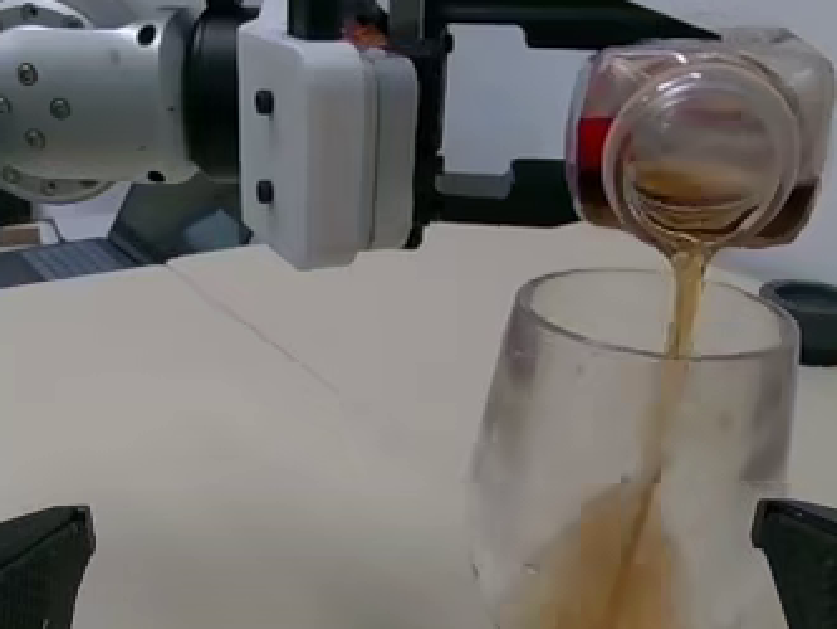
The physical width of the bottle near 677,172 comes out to 5.0 cm.
